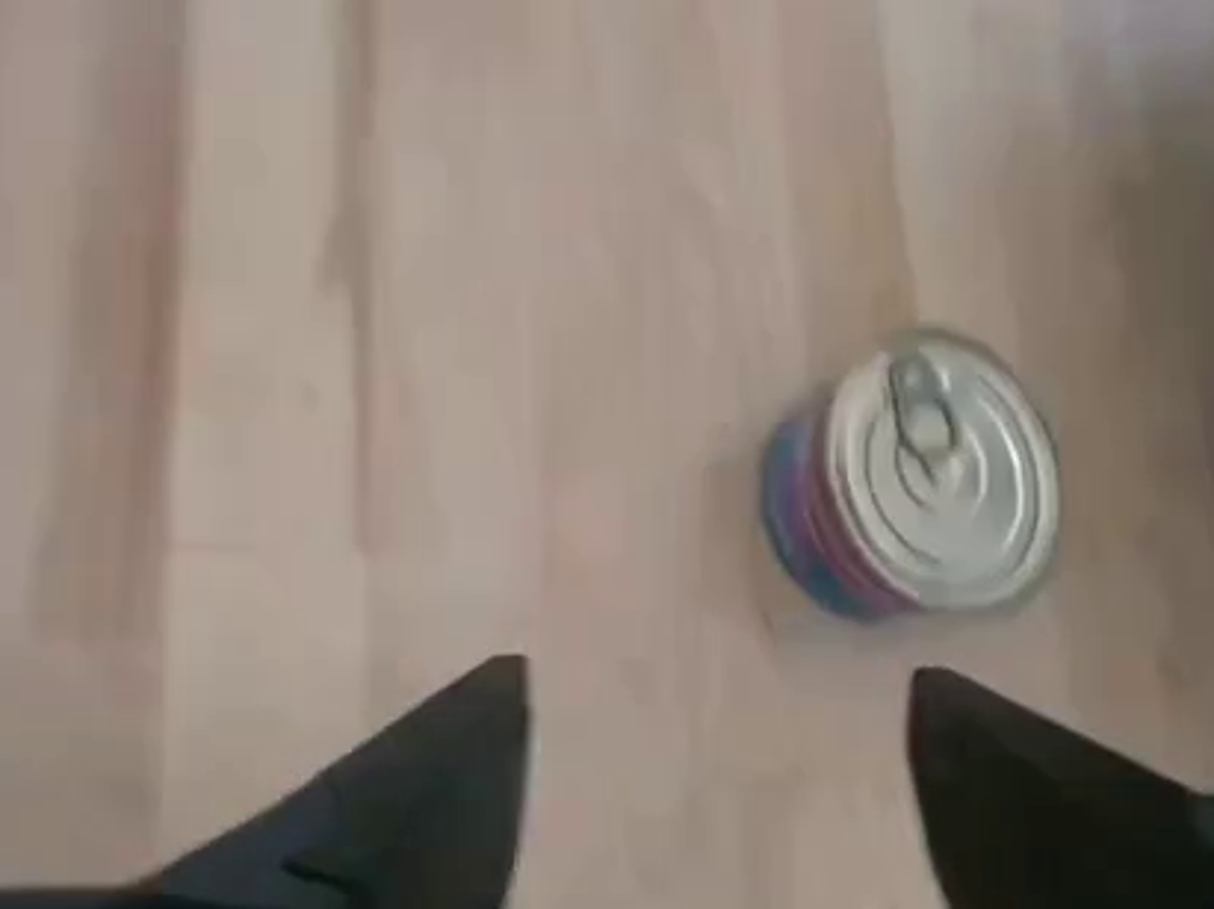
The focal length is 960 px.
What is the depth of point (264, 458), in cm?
24.1
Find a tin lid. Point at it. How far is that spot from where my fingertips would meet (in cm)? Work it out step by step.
Where the fingertips would meet: pixel (731, 697), depth: about 10.9 cm
Tin lid: pixel (940, 441), depth: about 27.8 cm
Ahead = object depth - fingertip depth = 27.8 - 10.9 = 16.9 cm
Right of the fingertips: about 7.7 cm
Down from the fingertips: about -4.6 cm
Straight-line distance = sqrt(ahead^2 + right^2 + down^2) = sqrt(16.9^2 + 7.7^2 + (-4.6)^2) = 19.1 cm
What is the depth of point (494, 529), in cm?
26.1
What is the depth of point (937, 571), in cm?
26.5
